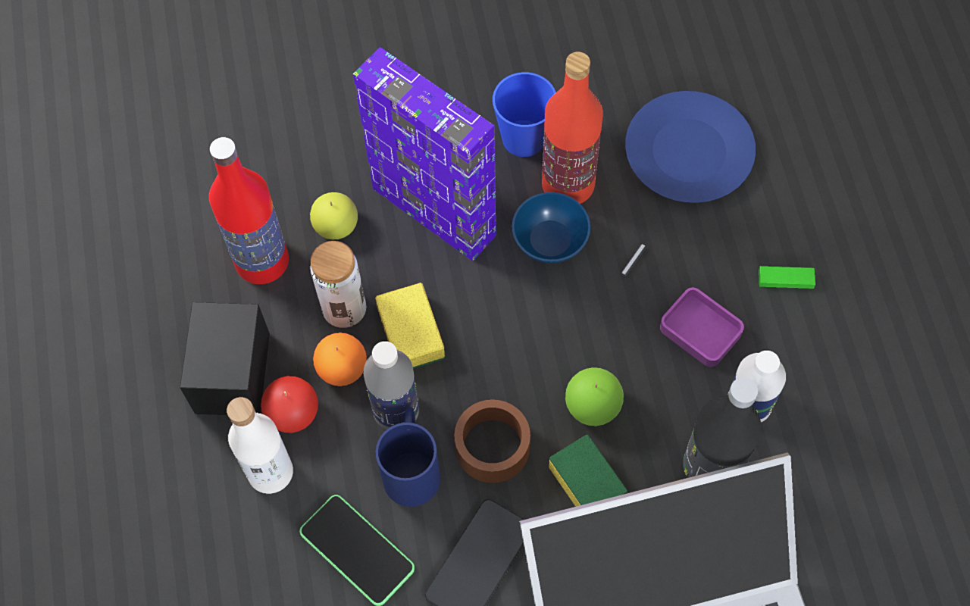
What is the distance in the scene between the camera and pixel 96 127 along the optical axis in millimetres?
2070

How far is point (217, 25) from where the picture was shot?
7.035 ft

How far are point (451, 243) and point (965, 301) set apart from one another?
2.337ft

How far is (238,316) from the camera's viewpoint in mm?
1832

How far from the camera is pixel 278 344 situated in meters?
1.921

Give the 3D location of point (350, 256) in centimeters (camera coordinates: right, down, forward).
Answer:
(-17.2, -6.0, 180.4)

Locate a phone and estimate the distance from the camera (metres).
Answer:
(357, 550), 1.790 metres

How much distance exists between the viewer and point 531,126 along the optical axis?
1942 mm

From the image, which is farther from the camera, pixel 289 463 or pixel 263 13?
pixel 263 13

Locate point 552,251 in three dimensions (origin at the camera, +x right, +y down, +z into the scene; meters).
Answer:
(0.095, -0.073, 1.970)

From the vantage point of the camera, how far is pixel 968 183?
201.1 cm

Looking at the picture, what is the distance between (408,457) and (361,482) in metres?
0.069

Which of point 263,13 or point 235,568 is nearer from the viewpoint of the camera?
point 235,568

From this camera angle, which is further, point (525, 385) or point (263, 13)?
point (263, 13)

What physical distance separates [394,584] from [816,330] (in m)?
0.664

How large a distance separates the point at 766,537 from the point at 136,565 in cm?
79.1

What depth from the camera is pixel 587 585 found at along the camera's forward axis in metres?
1.692

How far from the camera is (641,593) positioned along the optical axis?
5.631ft

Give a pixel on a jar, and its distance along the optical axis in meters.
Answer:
(338, 284), 1.807 meters
